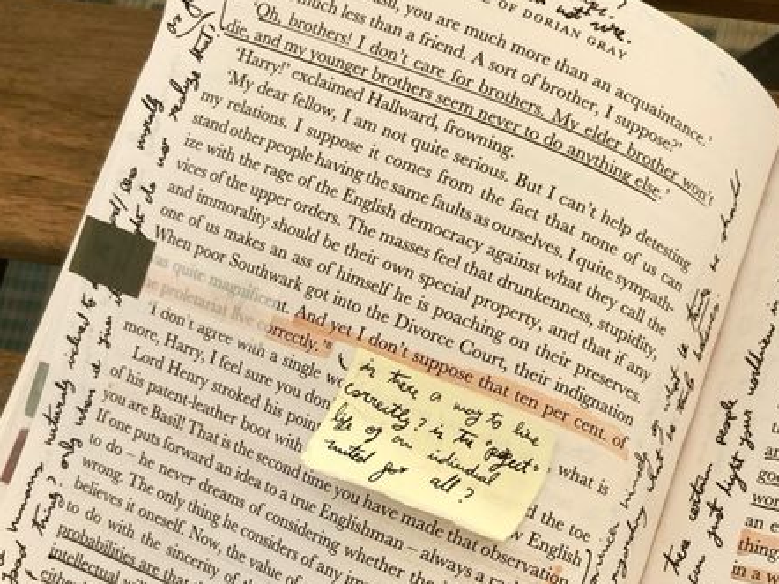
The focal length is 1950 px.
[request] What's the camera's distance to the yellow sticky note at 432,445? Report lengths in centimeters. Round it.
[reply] 41 cm
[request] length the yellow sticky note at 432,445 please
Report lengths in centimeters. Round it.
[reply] 5 cm
